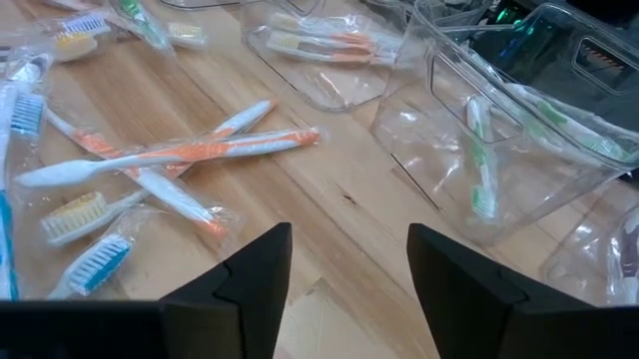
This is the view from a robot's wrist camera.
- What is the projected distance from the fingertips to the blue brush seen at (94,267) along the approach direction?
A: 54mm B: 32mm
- B
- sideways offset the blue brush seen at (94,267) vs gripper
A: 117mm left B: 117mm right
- A
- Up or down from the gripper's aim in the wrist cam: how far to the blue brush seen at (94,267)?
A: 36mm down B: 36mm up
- A
